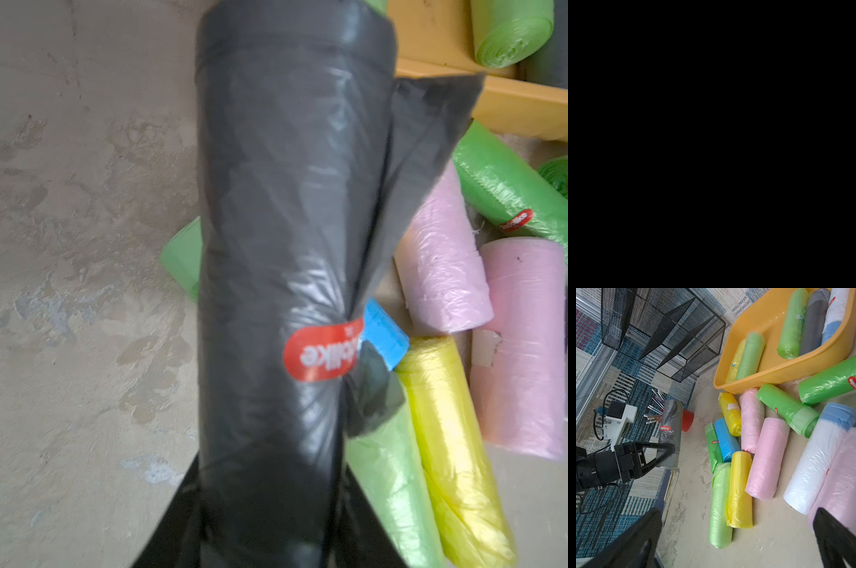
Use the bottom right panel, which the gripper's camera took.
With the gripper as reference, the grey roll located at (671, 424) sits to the left.
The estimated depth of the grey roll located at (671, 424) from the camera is 0.35 metres.
